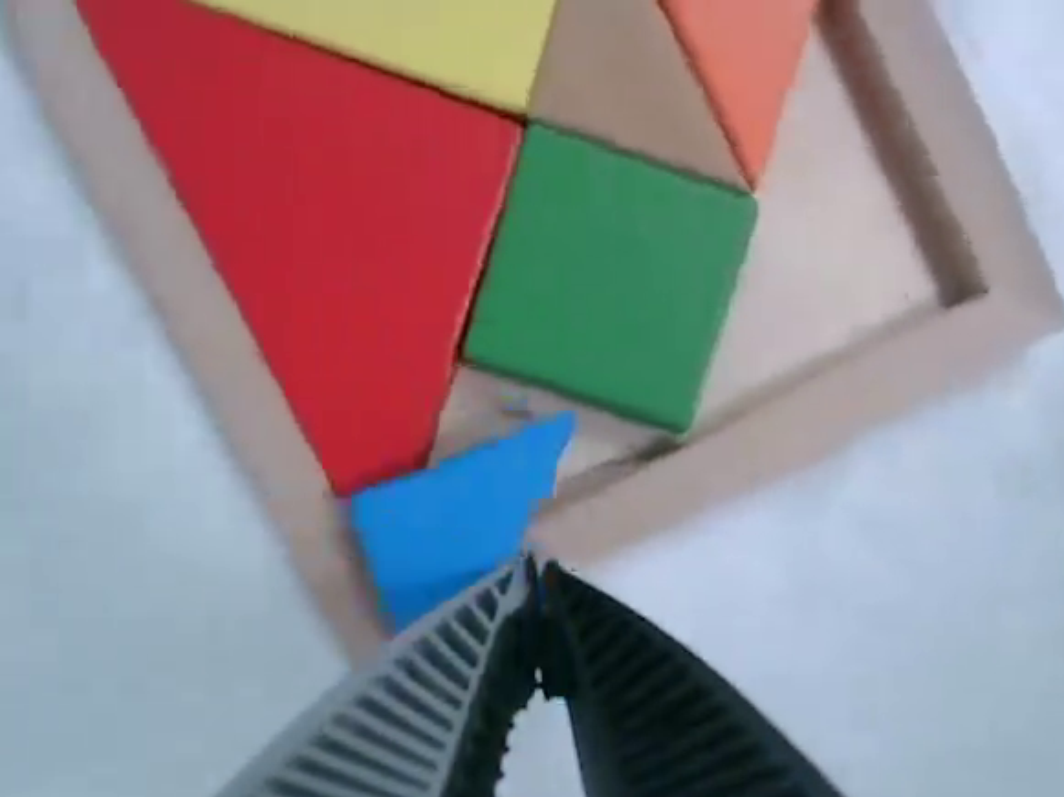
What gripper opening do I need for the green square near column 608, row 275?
approximately 3.4 centimetres
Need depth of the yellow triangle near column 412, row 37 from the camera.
approximately 11.2 centimetres
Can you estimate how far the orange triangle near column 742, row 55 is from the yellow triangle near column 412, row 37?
approximately 4.5 centimetres
